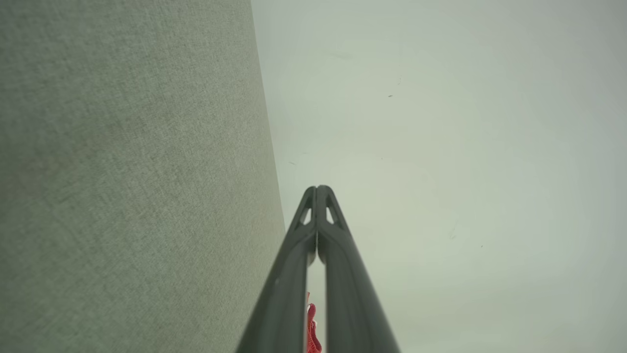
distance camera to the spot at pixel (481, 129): 0.396 metres.
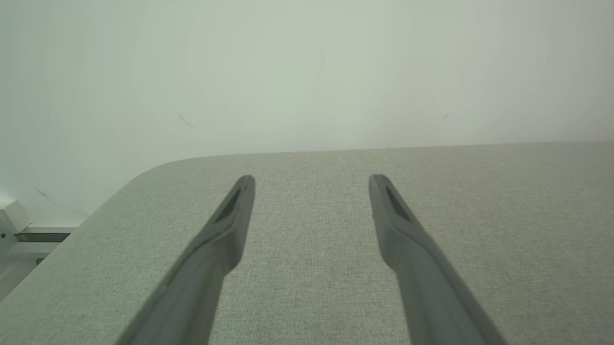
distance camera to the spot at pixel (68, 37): 0.606 metres.
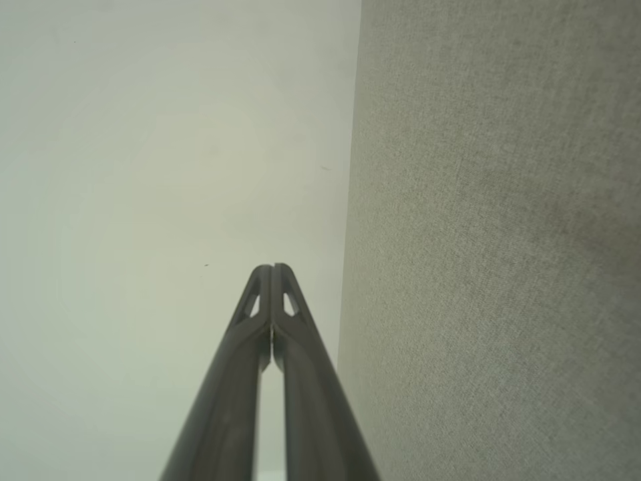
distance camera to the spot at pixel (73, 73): 0.382 metres.
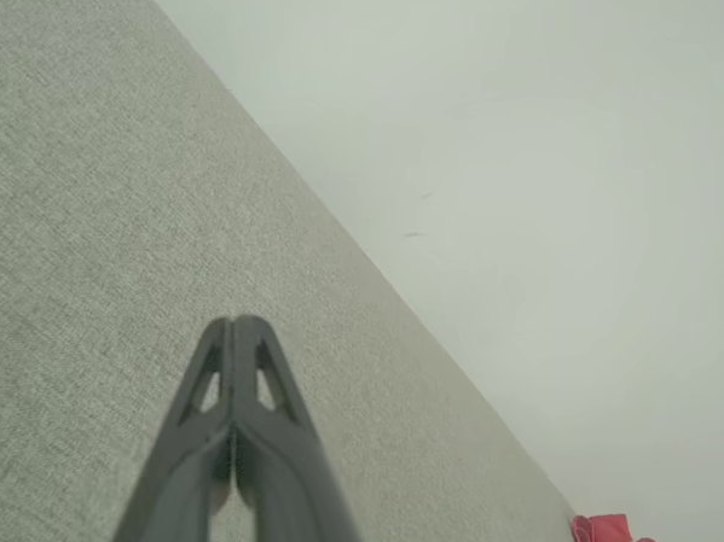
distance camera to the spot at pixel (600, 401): 0.816 metres.
